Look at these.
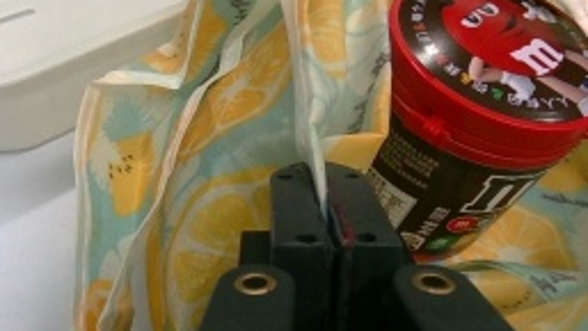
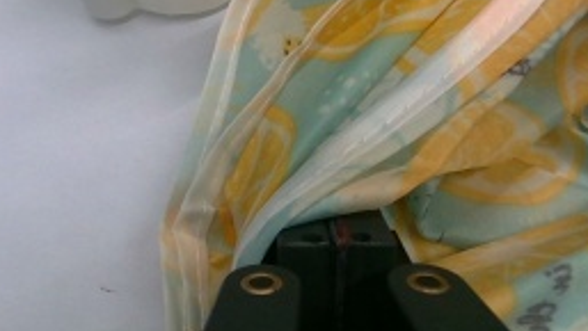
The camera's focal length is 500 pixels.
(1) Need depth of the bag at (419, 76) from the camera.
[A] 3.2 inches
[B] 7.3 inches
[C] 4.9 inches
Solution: A
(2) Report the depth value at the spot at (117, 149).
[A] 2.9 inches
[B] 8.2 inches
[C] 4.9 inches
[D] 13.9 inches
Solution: C
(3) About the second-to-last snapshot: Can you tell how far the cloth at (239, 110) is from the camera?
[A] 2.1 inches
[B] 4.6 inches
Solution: B
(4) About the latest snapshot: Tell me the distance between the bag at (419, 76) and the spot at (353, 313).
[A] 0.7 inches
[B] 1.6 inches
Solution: B
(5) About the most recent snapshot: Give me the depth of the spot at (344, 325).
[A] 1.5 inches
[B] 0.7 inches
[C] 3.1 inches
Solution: C
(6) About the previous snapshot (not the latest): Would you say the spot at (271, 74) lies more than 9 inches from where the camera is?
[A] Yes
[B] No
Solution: B
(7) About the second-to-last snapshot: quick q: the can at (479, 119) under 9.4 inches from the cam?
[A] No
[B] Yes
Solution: B
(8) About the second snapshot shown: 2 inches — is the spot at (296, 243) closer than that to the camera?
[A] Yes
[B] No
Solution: B
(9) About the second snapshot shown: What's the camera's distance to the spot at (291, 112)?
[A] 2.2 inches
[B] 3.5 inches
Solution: B
